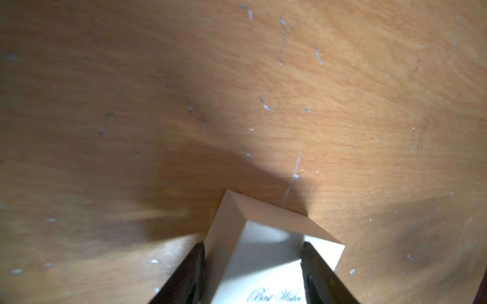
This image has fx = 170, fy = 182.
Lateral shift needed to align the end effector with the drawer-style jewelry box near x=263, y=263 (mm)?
The TCP must translate sideways to align with the drawer-style jewelry box near x=263, y=263, by 9 mm to the right.

